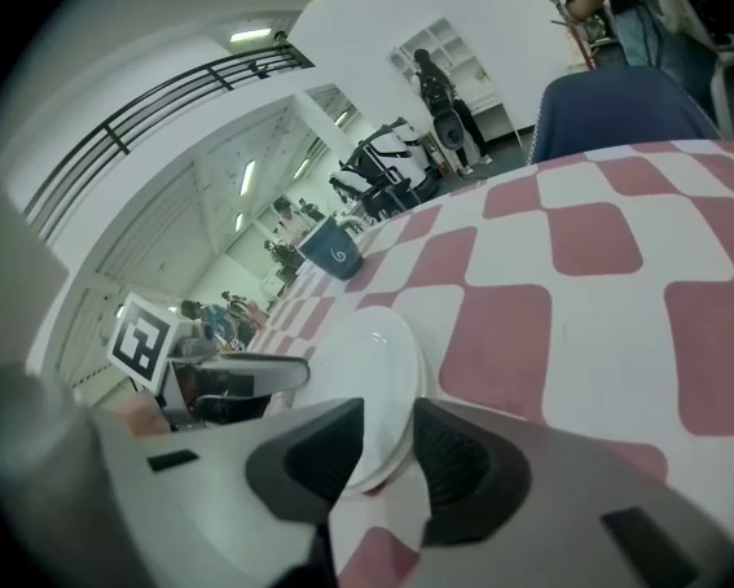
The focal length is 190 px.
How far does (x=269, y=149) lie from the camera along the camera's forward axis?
332.0cm

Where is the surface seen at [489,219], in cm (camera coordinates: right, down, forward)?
(12.9, -8.2, 17.9)

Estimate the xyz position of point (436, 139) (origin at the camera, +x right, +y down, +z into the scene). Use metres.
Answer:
(0.888, -2.109, 2.164)

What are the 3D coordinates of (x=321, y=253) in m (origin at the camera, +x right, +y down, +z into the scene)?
(-0.068, -0.061, 0.291)

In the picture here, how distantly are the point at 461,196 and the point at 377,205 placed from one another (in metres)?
1.888

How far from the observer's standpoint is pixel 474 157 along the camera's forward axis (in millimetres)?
1942

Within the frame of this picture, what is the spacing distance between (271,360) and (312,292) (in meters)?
0.262

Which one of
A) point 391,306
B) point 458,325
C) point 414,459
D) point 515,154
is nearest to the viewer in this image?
point 414,459

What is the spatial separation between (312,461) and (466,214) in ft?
0.881

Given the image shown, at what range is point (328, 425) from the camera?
76 millimetres

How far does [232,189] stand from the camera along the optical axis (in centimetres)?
347.9

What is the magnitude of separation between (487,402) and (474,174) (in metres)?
2.664

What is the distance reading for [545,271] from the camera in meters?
0.104

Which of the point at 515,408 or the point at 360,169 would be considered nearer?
the point at 515,408

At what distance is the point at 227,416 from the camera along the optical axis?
0.527 feet

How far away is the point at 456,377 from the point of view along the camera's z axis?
109 mm

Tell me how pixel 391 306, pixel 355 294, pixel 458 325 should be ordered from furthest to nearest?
1. pixel 355 294
2. pixel 391 306
3. pixel 458 325

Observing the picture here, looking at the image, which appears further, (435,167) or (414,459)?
(435,167)

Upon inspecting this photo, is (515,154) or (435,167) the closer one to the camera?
(515,154)

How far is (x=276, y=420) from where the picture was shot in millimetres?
75

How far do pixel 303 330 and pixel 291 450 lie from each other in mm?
284

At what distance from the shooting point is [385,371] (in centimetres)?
13.8

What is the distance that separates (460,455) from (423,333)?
0.318ft
